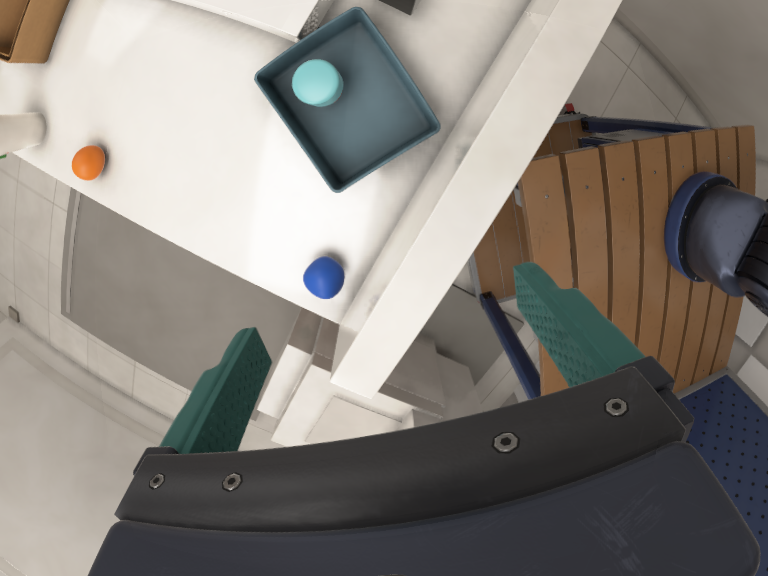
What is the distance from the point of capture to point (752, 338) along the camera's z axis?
2.133ft

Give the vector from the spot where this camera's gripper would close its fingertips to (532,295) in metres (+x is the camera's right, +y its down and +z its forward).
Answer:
(0.052, -0.010, -0.028)

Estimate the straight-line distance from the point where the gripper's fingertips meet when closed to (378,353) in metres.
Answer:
0.277

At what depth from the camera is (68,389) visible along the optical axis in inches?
58.61

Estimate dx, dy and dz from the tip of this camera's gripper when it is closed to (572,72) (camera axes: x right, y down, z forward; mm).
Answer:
(187, -227, 137)

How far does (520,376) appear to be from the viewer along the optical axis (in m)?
0.886

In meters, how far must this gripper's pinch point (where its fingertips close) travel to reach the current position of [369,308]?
0.265

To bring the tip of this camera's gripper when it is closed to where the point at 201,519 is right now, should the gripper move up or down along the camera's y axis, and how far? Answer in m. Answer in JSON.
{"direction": "down", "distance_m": 0.029}

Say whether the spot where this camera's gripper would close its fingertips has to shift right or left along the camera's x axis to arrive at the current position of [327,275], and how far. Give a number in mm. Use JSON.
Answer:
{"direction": "left", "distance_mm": 74}

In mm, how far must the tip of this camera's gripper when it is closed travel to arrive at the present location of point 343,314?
413

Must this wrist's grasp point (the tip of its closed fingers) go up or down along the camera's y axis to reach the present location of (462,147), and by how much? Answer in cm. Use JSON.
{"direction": "up", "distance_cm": 15.7}

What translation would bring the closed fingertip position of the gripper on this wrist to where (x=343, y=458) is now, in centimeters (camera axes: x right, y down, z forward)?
(-0.8, 1.8, -9.2)

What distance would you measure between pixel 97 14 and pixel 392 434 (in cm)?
69.7

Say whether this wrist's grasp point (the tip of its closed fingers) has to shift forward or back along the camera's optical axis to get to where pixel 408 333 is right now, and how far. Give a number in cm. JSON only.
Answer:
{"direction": "forward", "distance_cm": 25.9}

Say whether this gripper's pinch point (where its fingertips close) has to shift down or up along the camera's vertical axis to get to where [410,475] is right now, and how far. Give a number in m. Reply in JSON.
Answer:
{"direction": "down", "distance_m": 0.018}

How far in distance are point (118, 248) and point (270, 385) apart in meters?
0.978

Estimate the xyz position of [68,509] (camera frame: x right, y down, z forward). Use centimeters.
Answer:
(-143.0, 100.4, 101.0)

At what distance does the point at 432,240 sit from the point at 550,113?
0.178 metres

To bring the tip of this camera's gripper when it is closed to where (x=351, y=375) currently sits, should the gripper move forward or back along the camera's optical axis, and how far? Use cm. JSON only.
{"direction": "forward", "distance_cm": 28.3}

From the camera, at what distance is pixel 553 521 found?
3.8 cm
